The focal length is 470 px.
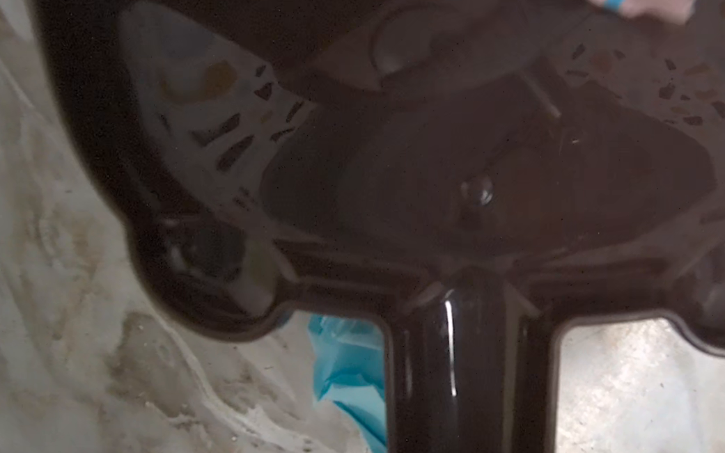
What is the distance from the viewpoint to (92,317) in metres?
0.174

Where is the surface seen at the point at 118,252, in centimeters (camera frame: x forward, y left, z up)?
(16.6, 7.3, -0.9)

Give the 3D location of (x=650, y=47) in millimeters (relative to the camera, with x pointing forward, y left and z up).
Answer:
(81, -52, 31)

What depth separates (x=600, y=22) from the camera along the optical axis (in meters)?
0.083

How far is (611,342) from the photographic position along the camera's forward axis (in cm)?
11.5

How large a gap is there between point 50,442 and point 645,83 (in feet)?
0.728

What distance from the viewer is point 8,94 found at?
0.168 m

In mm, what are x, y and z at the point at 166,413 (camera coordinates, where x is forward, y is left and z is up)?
(172, 65, -61)

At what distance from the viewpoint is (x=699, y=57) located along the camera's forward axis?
79mm

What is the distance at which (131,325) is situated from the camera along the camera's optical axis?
170 mm

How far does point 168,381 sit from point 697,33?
0.568 ft

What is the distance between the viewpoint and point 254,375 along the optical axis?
0.157 meters

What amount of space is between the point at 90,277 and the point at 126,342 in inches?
0.85

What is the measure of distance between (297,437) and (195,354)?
1.62 inches

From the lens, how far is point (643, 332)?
0.367ft

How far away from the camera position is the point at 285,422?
15.6cm
